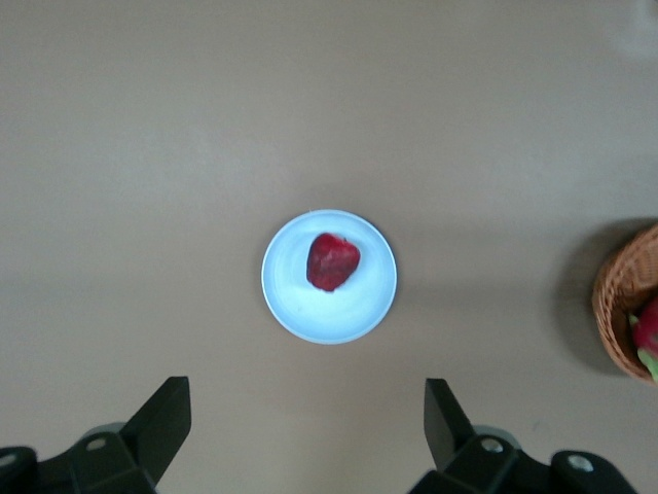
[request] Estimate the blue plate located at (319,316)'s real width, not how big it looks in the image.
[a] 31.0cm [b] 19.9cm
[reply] b
